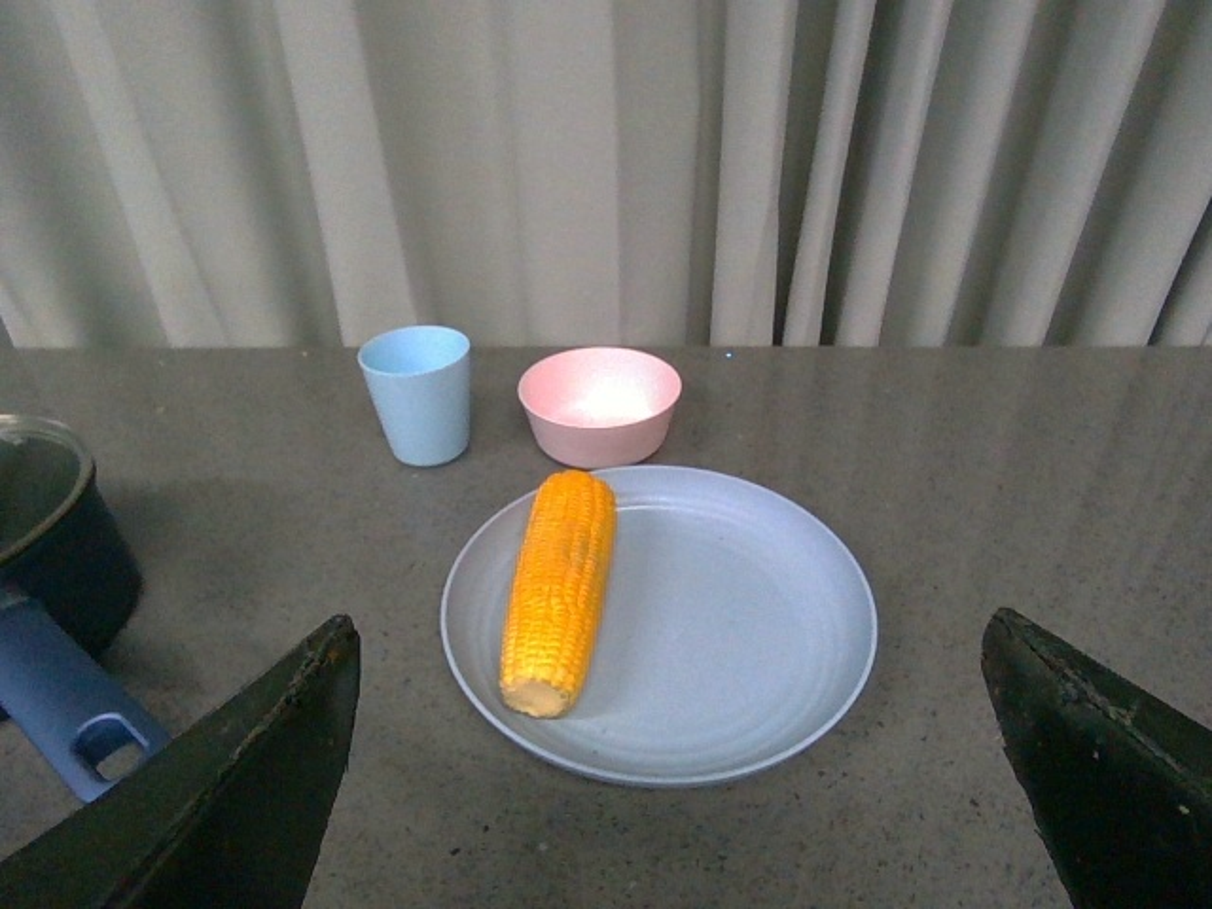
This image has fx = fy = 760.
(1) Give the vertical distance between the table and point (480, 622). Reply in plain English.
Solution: It's 18 mm up.
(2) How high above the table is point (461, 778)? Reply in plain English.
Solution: It's 0 mm up.
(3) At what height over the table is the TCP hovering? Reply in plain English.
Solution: The tips are 232 mm up.
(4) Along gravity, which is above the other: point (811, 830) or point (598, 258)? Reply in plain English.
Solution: It's point (598, 258).
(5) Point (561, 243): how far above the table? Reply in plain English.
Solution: It's 103 mm up.
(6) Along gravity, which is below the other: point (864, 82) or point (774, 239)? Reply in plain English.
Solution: Point (774, 239) is lower.
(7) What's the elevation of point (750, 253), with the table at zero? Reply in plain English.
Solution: Its height is 98 mm.
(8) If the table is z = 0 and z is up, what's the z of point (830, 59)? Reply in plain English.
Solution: It's 248 mm up.
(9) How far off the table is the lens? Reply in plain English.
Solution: It's 306 mm up.
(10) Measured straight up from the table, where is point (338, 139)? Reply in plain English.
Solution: It's 193 mm up.
